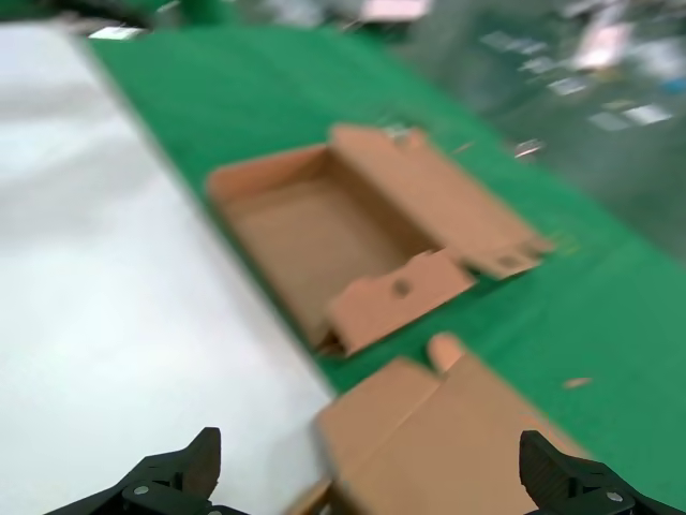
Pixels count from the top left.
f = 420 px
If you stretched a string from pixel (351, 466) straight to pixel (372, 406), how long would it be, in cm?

Looks like 5.4 centimetres.

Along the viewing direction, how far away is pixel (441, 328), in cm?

Roughly 46.6 centimetres.

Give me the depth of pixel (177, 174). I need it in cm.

That's 52.7 centimetres.

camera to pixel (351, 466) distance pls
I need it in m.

That's 0.322 metres.

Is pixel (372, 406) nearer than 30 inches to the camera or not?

Yes

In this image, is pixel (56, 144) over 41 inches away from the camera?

No

